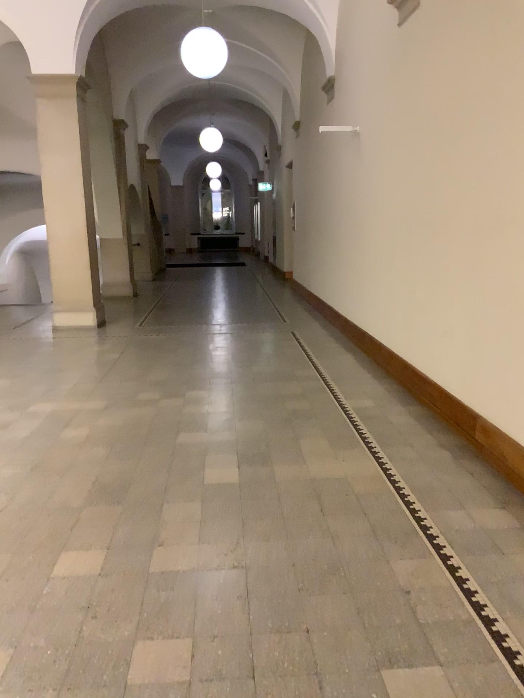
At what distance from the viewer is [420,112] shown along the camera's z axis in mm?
4488

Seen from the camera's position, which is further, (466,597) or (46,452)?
(46,452)

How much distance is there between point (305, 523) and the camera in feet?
9.04

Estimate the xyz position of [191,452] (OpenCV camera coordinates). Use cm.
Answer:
(-43, 69, 361)

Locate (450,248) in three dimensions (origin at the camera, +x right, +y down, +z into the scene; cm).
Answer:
(129, -63, 396)

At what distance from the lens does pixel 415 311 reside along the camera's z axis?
15.6 feet

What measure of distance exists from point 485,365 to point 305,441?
1.20 metres

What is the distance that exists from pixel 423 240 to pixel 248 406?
1.86 meters

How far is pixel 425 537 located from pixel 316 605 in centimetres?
70

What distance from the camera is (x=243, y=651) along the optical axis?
1.94m

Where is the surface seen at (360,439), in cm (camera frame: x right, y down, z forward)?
(64, 63, 378)

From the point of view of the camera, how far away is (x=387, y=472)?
3285 mm

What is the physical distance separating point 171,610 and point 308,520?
0.85 metres

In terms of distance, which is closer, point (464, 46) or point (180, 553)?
point (180, 553)

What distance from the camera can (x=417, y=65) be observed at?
14.9 ft

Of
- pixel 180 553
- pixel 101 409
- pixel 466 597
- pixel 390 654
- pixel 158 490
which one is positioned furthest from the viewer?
pixel 101 409

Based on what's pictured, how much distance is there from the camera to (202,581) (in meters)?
2.33

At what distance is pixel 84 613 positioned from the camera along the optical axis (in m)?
2.13

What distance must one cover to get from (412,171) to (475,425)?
2.25 meters

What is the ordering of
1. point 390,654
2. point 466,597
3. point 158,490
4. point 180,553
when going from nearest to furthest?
1. point 390,654
2. point 466,597
3. point 180,553
4. point 158,490

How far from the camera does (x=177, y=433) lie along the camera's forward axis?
393 cm

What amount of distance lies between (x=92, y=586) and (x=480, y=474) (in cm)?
209

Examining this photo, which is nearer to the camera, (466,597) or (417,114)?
(466,597)
